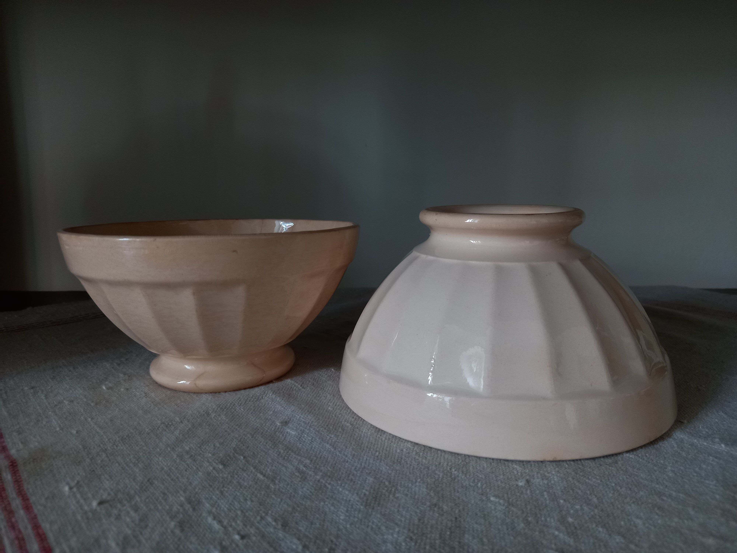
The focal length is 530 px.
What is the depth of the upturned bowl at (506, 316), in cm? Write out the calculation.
Edge pixels: (339, 377), (673, 379)
True span: about 14.8 cm
Apparent span = sqrt((673 - 339)^2 + (379 - 377)^2) = 334 px
Distance = focal length * true span / apparent span = 530 * 14.8 / 334 = 23.5 cm
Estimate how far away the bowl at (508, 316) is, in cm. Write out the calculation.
Edge pixels: (339, 377), (673, 377)
True span: about 14.8 cm
Apparent span = 673 - 339 = 334 px
Distance = focal length * true span / apparent span = 530 * 14.8 / 334 = 23.5 cm
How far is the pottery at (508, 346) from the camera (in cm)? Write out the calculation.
Edge pixels: (339, 378), (673, 378)
True span: about 14.8 cm
Apparent span = 673 - 339 = 334 px
Distance = focal length * true span / apparent span = 530 * 14.8 / 334 = 23.5 cm
